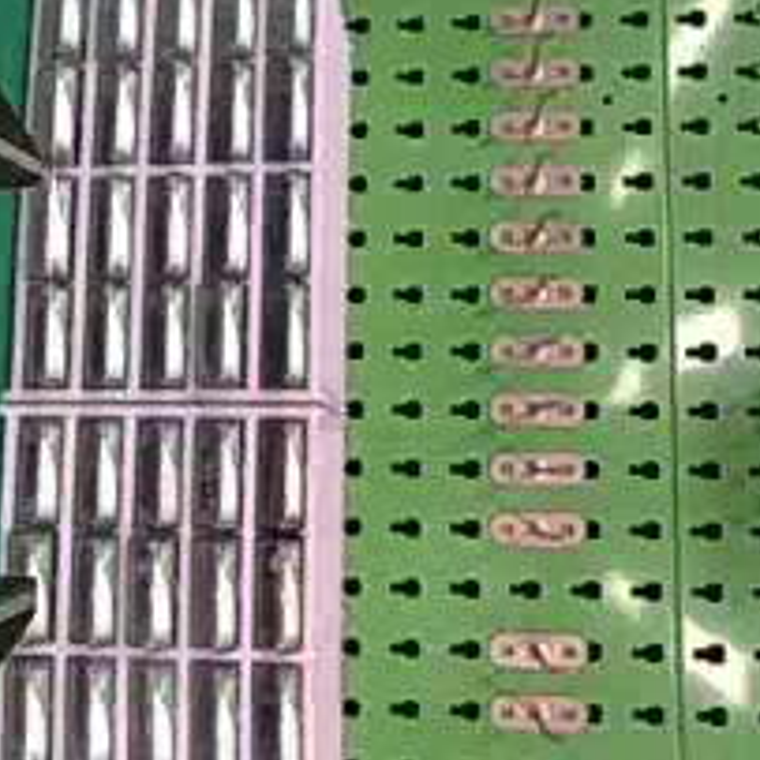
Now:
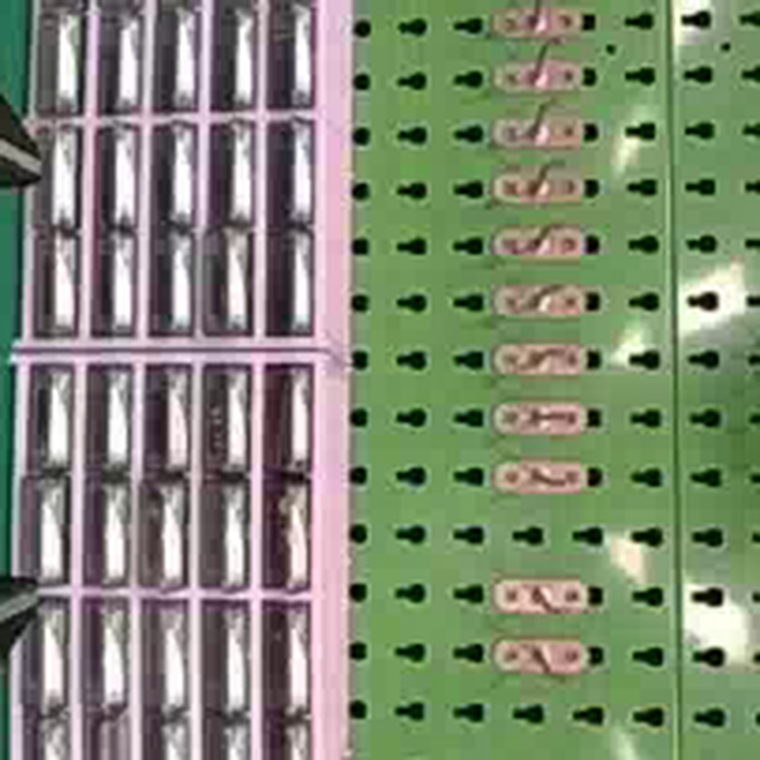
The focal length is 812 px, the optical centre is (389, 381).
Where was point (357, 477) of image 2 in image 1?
[351, 529]
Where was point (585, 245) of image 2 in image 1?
[582, 294]
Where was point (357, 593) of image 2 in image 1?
[350, 648]
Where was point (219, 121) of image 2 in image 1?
[215, 173]
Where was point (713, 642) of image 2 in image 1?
[715, 701]
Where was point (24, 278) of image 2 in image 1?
[15, 324]
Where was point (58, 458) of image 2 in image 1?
[45, 513]
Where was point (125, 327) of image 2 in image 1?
[116, 379]
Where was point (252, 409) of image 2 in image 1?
[245, 465]
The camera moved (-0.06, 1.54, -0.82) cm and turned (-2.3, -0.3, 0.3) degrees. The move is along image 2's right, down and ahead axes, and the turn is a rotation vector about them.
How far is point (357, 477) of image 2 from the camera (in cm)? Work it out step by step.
Same point in image 1: (351, 529)
Lens distortion: small
With the camera's turn undone = (351, 529) rotated by (2.3, 0.3, -0.3) degrees = (356, 496)
Disparity in y = 496 - 477 = 19 px
Pixels from centre = 496 - 381 = 115 px
Depth = (focal length * move down - pixels from centre * move ahead) / disparity = (812 * 1.54 - 115 * (-0.82)) / 19 = (1250.48 - (-94.3)) / 19 = 1344.78 / 19 = 70.8 cm
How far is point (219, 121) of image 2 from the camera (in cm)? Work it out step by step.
Same point in image 1: (215, 173)
Lens distortion: small
With the camera's turn undone = (215, 173) rotated by (2.3, 0.3, -0.3) degrees = (216, 139)
Disparity in y = 139 - 121 = 18 px
Pixels from centre = 139 - 381 = -242 px
Depth = (focal length * move down - pixels from centre * move ahead) / disparity = (812 * 1.54 - (-242) * (-0.82)) / 18 = (1250.48 - 198.44) / 18 = 1052.04 / 18 = 58.4 cm
